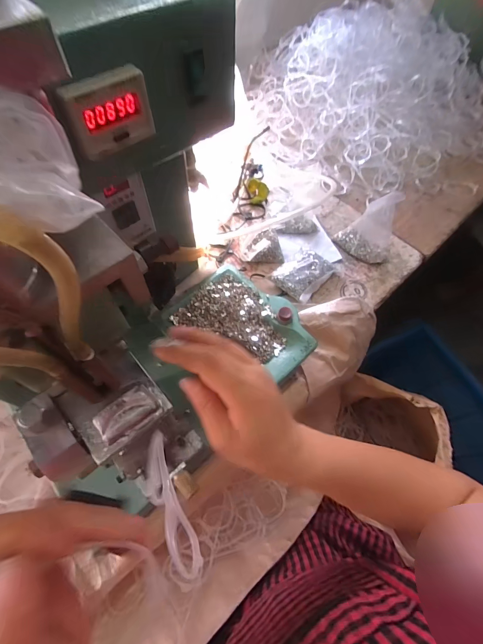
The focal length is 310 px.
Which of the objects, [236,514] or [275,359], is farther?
[236,514]

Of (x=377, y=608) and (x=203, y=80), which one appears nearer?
(x=203, y=80)

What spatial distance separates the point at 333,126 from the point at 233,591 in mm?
1083

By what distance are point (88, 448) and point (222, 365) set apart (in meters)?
0.136

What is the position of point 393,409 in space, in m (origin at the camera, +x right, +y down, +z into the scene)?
(0.564, 0.326, 1.167)

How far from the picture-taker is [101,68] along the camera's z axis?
175 millimetres

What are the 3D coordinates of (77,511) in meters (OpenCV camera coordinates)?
(-0.086, 0.100, 0.166)

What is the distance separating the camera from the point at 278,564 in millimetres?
448

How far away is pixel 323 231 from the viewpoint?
0.738 meters

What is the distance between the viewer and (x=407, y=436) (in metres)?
1.131

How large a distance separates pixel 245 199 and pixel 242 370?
22.67 inches

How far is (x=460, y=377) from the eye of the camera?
1466mm

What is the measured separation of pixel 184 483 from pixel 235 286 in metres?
0.288

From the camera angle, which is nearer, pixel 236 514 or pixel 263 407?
pixel 263 407

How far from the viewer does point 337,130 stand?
2.947ft

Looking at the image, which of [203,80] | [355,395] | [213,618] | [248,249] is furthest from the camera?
[355,395]

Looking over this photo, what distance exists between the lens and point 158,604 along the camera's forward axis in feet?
1.448

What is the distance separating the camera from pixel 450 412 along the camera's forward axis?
172.6 cm

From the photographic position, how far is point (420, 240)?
0.866m

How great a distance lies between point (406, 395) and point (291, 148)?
738mm

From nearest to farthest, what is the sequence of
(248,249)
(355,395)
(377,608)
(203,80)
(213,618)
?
(203,80)
(377,608)
(213,618)
(248,249)
(355,395)

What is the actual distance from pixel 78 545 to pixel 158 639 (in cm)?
40.8

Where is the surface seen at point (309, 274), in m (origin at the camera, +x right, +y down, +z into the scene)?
(0.130, -0.090, 0.603)
